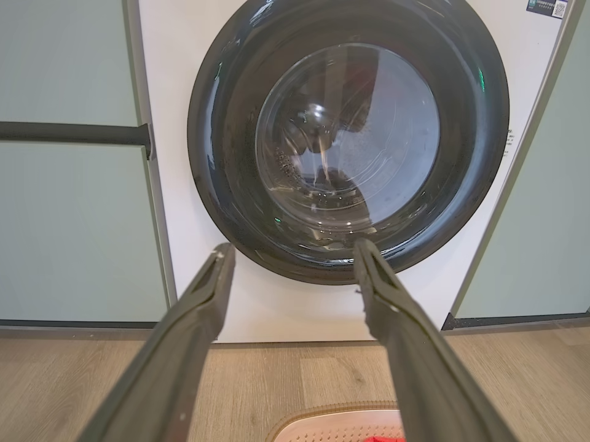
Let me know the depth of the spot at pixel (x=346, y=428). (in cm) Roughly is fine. 46
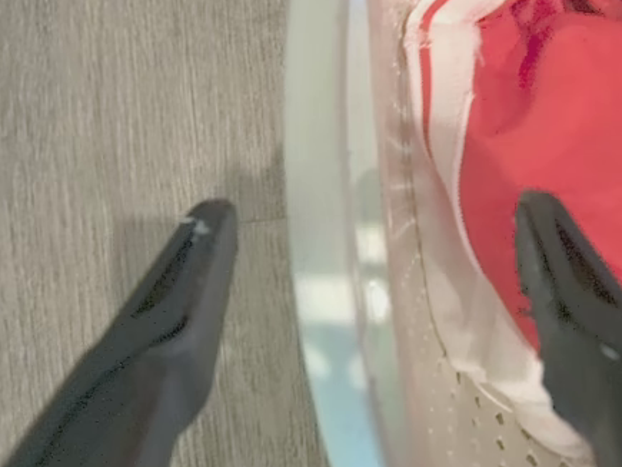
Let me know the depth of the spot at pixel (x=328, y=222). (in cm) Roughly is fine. 11
